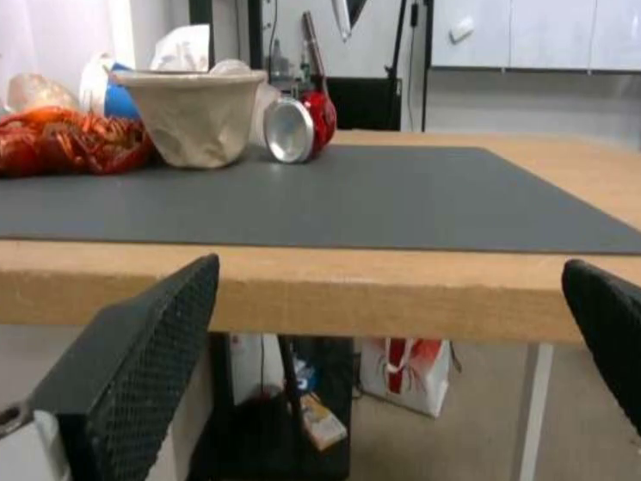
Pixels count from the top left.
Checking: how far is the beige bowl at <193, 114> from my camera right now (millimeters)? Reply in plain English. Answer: The distance from the camera to the beige bowl at <193, 114> is 391 mm.
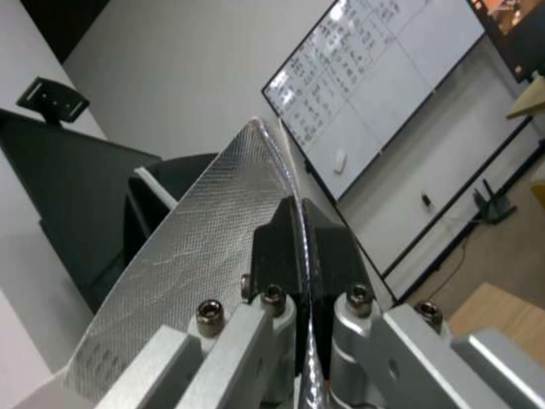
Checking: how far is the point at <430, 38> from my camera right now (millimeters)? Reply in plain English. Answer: The distance from the camera to the point at <430, 38> is 2378 mm.
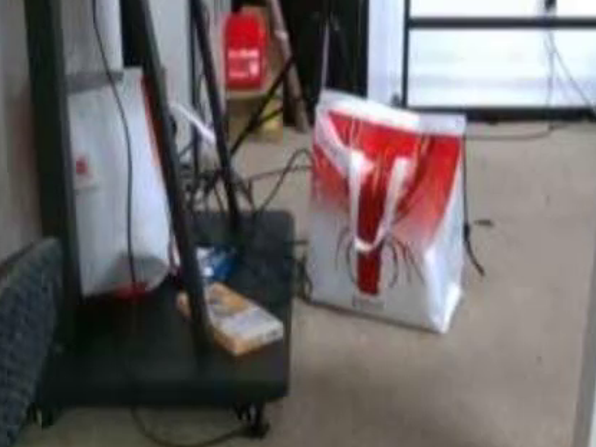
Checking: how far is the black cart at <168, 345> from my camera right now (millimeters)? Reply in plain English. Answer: The distance from the camera to the black cart at <168, 345> is 1116 mm.
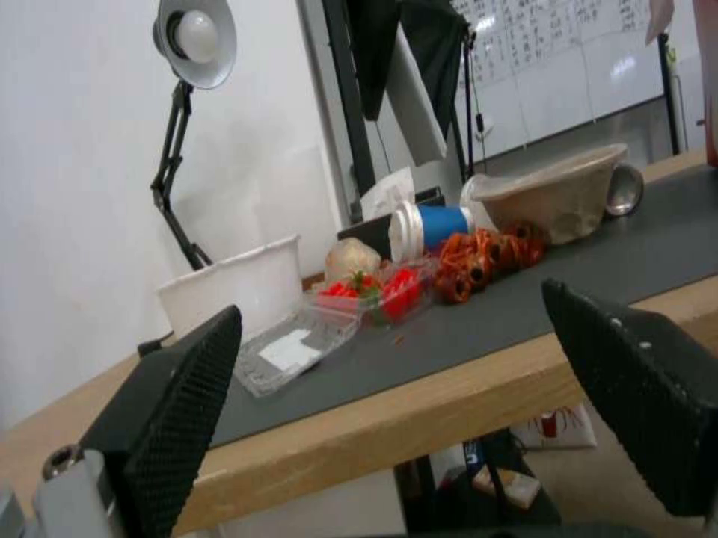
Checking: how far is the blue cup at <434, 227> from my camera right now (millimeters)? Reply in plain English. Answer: The distance from the camera to the blue cup at <434, 227> is 562 mm.
